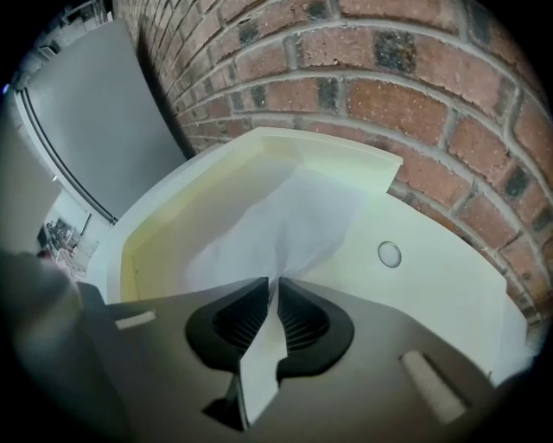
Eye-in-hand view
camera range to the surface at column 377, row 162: 13.0cm
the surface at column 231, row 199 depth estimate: 17.9cm
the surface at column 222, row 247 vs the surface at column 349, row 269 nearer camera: the surface at column 349, row 269
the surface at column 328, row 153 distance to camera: 16.7cm
